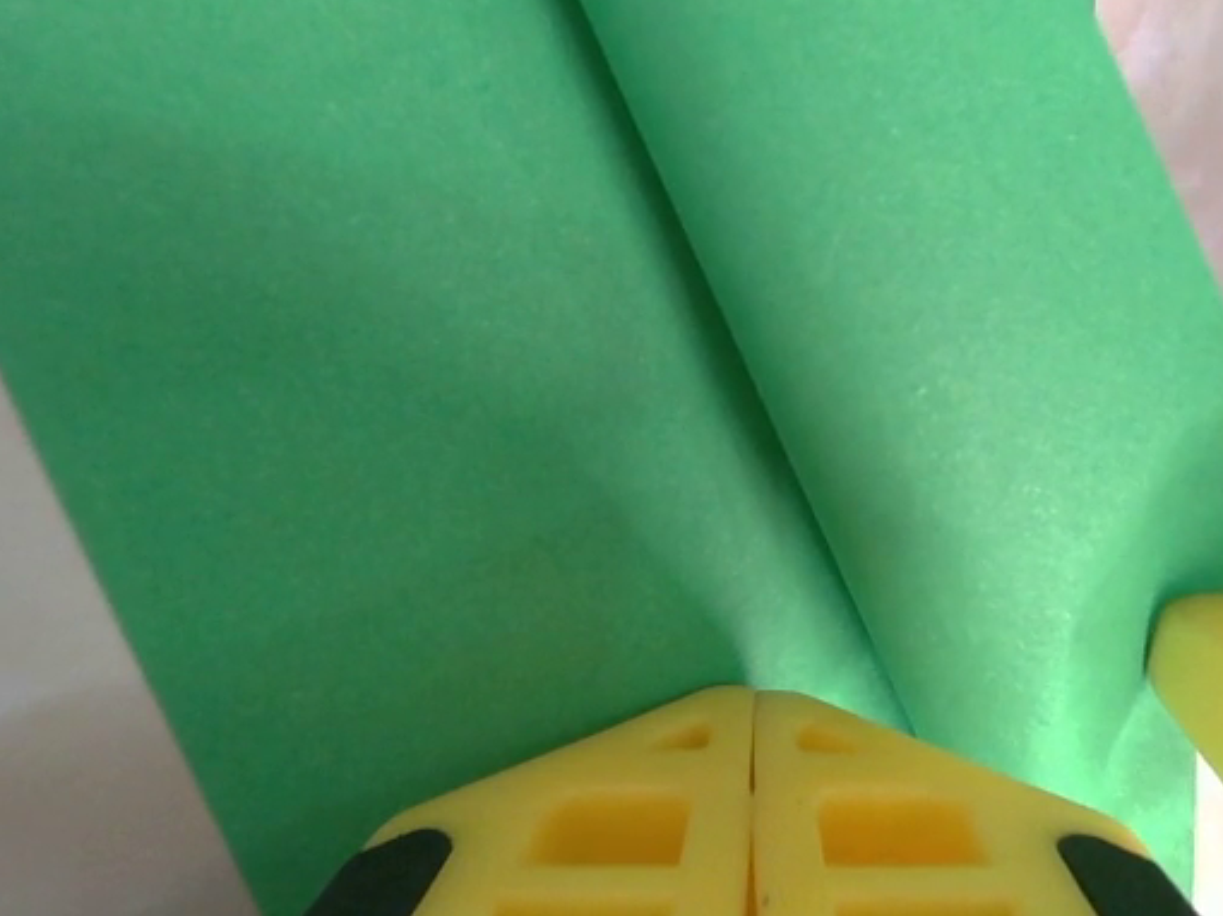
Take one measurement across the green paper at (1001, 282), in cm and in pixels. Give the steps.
True size: about 3.7 cm
Endpoints: (760, 392), (1176, 204)
Apparent size = sqrt((1176 - 760)^2 + (392 - 204)^2) = 457 px
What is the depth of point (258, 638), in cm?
6.1
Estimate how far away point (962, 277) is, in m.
0.071
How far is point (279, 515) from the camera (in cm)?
6.0
